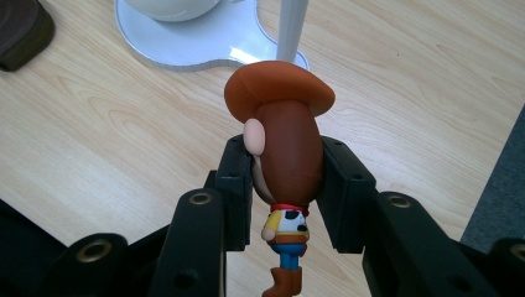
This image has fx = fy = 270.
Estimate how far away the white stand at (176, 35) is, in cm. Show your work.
Actual span: about 16.5 cm
Edges: (123, 35), (266, 35)
Apparent span = 266 - 123 = 143 px
Depth = focal length * actual span / apparent span = 270 * 16.5 / 143 = 31.2 cm
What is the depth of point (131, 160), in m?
0.293
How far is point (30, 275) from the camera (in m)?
0.271
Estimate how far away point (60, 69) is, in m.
0.311
